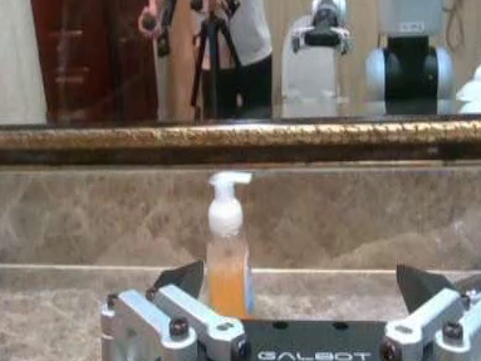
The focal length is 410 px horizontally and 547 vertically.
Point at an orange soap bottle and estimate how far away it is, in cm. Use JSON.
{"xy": [227, 254], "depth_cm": 50.3}
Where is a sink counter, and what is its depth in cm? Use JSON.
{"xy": [0, 349], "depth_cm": 51.0}
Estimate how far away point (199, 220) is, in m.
0.605
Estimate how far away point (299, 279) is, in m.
0.602
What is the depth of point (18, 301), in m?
0.587
